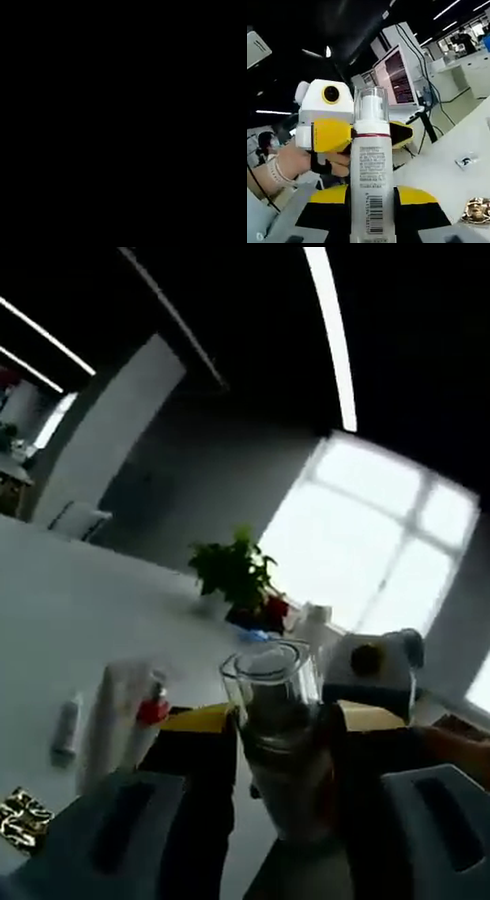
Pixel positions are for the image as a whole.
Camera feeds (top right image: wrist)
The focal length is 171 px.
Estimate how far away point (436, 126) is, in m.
2.63
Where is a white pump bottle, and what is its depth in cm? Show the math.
Pixel: (373, 176)
Endpoints: (350, 170), (392, 169)
Apparent span = √((392 - 350)² + (170 - 169)²) = 42 px
Real span ≈ 2.7 cm
Distance from the camera = focal length · real span / apparent span = 171 · 2.7 / 42 = 11.0 cm
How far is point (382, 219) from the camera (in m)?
0.09
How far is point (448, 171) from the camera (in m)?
0.38
